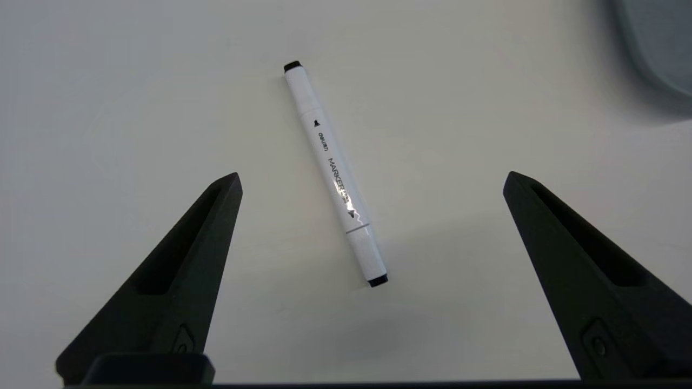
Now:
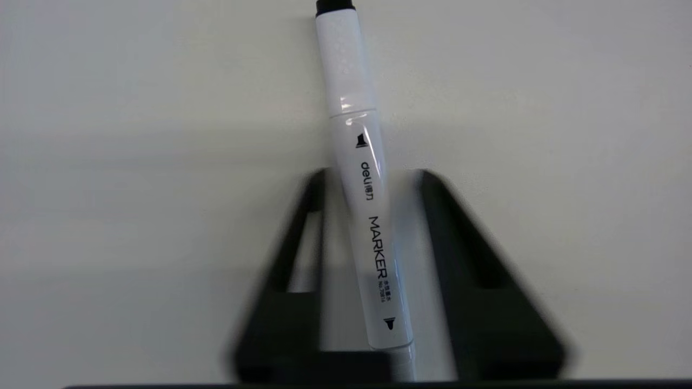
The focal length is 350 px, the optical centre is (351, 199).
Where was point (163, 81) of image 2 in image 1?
[216, 123]
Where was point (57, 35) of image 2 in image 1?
[165, 113]
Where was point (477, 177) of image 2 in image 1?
[386, 134]
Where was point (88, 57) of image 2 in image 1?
[180, 120]
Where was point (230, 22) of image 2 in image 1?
[245, 89]
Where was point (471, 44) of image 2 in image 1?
[366, 71]
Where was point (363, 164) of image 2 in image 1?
[319, 134]
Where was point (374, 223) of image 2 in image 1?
[330, 162]
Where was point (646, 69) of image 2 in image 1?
[460, 61]
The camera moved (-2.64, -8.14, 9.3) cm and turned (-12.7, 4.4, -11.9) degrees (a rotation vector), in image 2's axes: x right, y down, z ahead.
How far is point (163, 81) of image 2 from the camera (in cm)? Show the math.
Match in image 1: (216, 123)
Lens distortion: small
Without the rotation = (216, 123) rotated by (12.7, -4.4, 11.9) degrees = (200, -1)
Parallax in y = -1 - 81 = -82 px
Pixels from centre = -1 - 199 = -200 px
Depth = (focal length * move down - pixels from centre * move ahead) / parallax = (350 * (-8.14) - (-200) * 9.3) / (-82) = (-2849 - (-1860)) / (-82) = -989 / (-82) = 12.1 cm
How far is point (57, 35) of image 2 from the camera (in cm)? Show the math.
Match in image 1: (165, 113)
Lens distortion: small
Without the rotation = (165, 113) rotated by (12.7, -4.4, 11.9) degrees = (142, -28)
Parallax in x = 142 - 57 = 85 px
Pixels from centre = 142 - 351 = -209 px
Depth = (focal length * move right - pixels from centre * move ahead) / parallax = (350 * (-2.64) - (-209) * 9.3) / 85 = (-924 - (-1943.7)) / 85 = 1019.7 / 85 = 12.0 cm
